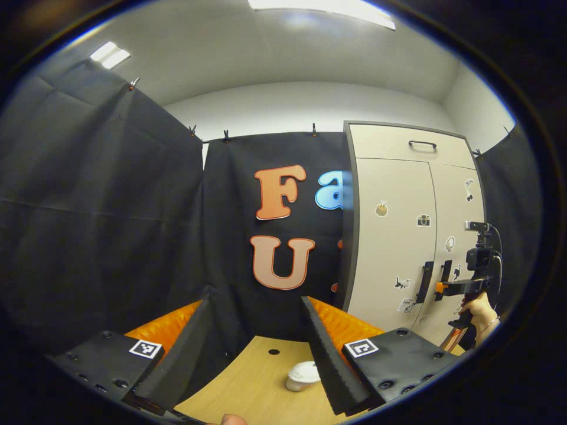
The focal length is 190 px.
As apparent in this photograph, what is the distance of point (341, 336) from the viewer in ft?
0.286

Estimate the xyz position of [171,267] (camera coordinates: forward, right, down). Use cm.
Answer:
(72.6, -50.8, 29.1)

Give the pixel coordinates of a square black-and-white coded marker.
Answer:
(146, 348)

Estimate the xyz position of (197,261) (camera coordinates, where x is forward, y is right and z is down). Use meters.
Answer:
(0.954, -0.479, 0.321)

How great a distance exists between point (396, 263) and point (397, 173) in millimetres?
289

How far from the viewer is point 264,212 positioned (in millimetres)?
1062

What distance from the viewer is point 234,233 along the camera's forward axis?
109.2 cm

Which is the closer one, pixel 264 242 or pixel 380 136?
pixel 380 136

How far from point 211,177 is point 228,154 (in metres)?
0.209

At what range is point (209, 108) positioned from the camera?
1.811m

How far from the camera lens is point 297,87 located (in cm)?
172.3

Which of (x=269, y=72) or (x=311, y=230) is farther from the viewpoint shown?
(x=269, y=72)

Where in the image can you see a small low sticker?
(405, 306)

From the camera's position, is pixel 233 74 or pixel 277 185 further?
pixel 233 74

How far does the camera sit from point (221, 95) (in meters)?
1.825

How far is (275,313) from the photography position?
1007 millimetres

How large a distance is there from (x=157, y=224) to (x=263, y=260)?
613 mm

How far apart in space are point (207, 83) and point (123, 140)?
201.6cm

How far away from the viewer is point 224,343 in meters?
0.976
